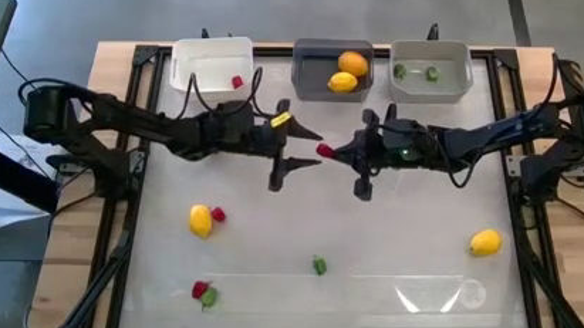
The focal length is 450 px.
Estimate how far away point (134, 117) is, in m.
0.74
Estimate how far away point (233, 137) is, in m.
0.82
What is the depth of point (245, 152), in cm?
87.9
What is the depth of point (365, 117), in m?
0.92
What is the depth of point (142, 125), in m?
0.75
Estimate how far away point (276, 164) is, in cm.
88.9
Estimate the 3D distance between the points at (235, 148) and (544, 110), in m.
0.54
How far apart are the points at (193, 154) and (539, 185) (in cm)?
67.3
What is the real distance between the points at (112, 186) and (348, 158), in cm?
48.1
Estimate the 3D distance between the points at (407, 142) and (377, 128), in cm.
15.9
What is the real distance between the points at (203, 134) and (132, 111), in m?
0.15
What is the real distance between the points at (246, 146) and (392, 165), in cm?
28.4
